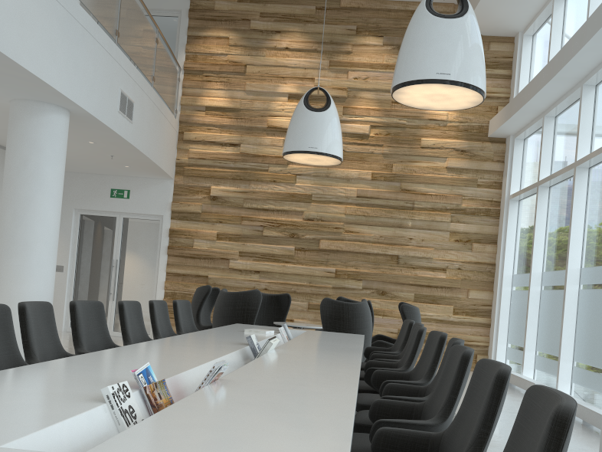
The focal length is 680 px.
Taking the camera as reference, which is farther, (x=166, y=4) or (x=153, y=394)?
(x=166, y=4)

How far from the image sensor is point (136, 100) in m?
10.3

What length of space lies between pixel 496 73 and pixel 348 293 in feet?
15.9

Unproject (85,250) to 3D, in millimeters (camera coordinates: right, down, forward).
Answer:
(-4196, 483, 13455)

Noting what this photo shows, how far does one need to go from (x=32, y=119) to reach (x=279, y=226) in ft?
18.3

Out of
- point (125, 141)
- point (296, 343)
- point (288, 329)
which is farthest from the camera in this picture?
point (125, 141)

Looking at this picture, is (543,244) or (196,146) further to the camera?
(196,146)

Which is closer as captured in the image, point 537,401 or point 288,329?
point 537,401

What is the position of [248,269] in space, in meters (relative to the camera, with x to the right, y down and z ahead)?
(-0.98, 0.82, 12.81)

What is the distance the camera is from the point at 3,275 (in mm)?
7922

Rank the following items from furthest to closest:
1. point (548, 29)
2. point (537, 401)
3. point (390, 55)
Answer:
point (390, 55) → point (548, 29) → point (537, 401)

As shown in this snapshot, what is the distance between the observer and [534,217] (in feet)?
36.2

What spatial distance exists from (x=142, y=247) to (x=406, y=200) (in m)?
5.13

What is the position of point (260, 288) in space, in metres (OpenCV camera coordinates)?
(-0.77, 1.17, 12.73)

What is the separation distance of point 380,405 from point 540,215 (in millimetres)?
7604

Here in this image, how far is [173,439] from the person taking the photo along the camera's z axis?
6.10 feet

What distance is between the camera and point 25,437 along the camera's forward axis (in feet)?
5.81

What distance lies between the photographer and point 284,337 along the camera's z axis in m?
6.82

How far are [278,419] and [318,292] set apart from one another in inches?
407

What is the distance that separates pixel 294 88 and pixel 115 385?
11.1 m

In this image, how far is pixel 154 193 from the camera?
43.5 ft

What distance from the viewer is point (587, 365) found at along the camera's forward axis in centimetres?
809

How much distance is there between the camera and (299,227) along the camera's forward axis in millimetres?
12742
